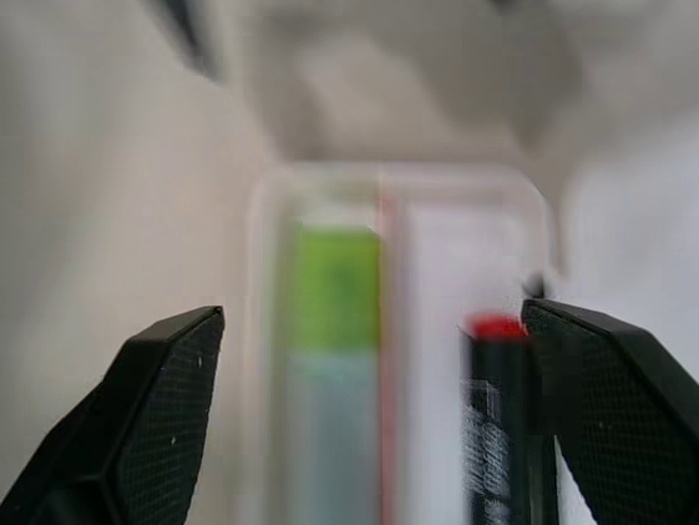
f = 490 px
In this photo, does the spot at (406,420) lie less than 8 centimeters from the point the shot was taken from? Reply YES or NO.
NO
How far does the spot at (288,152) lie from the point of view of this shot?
18 centimeters
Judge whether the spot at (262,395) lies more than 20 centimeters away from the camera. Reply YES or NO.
NO
